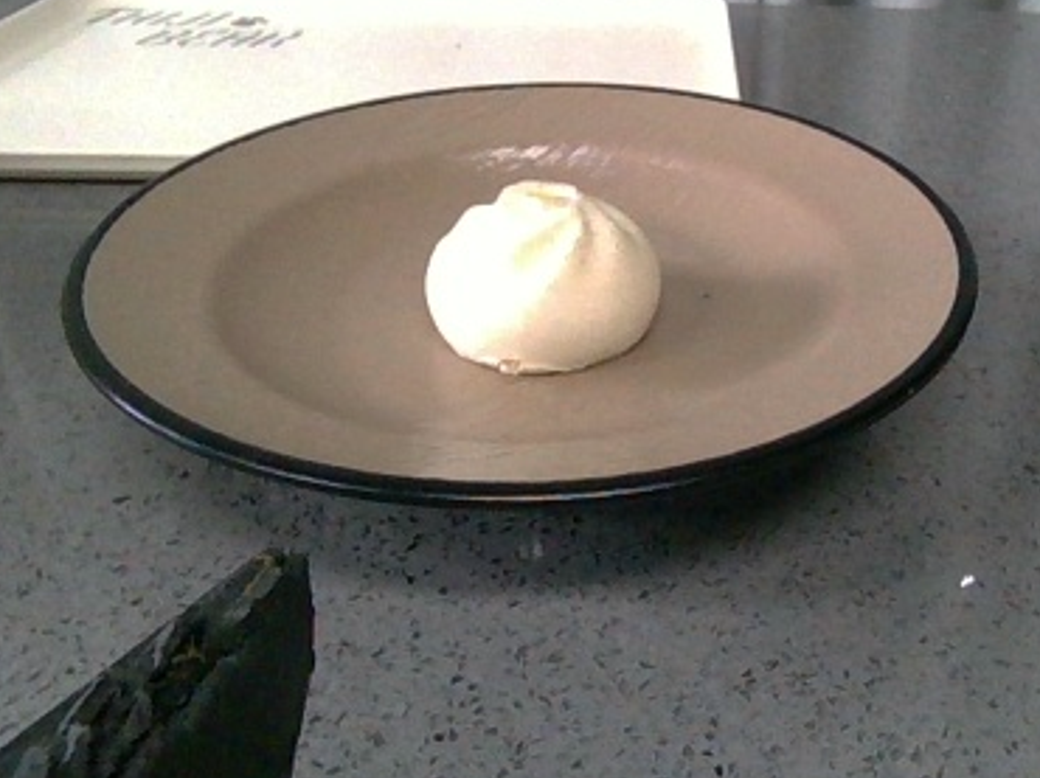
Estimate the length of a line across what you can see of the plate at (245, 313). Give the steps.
True size ≈ 21.1 cm
Edge pixels: (66, 293), (973, 293)
Size in pixels = 973 - 66 = 907 px
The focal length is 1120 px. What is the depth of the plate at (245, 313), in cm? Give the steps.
Depth = focal length * true size / size in pixels = 1120 * 21.1 / 907 = 26.1 cm
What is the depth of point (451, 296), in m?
0.27
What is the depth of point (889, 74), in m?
0.58
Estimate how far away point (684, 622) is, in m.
0.23
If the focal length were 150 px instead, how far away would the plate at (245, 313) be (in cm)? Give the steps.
Depth = focal length * true size / size in pixels = 150 * 21.1 / 907 = 3.5 cm
